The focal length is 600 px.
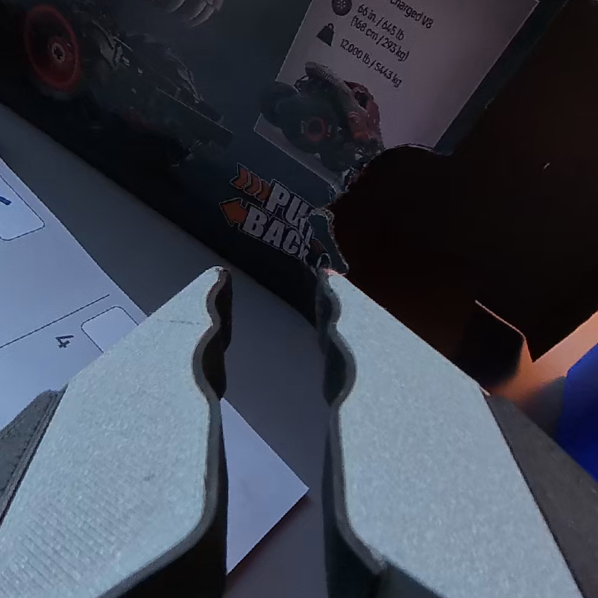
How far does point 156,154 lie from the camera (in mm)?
235

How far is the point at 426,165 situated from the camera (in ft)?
0.66

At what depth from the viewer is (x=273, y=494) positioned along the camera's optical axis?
18.8 centimetres

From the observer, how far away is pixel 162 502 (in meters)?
0.07

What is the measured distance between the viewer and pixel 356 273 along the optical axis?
0.759 ft

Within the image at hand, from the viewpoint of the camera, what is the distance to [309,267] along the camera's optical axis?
0.754ft

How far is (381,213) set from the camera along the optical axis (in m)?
0.21

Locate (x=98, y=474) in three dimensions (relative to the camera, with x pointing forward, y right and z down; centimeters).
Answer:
(7.8, -2.7, 2.4)

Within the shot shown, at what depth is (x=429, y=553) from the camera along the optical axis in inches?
2.73

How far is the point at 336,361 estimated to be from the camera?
10.7cm
